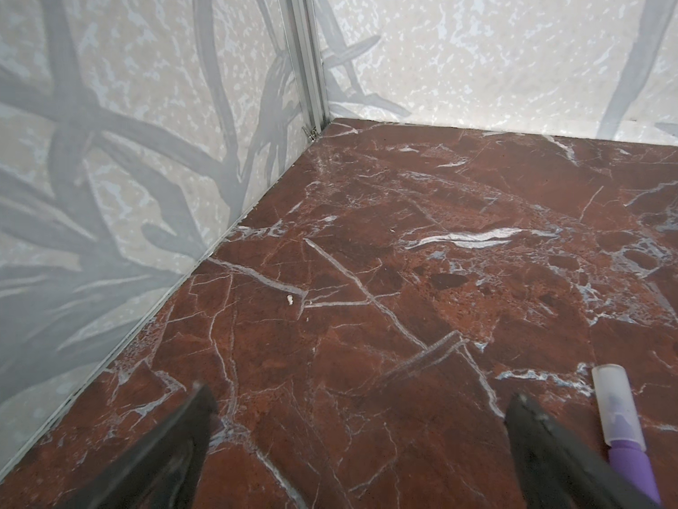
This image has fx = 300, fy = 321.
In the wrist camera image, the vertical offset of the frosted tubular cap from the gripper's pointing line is 53 millimetres down.
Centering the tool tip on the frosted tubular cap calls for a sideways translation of 129 millimetres to the right.
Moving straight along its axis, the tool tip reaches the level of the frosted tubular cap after 31 millimetres.
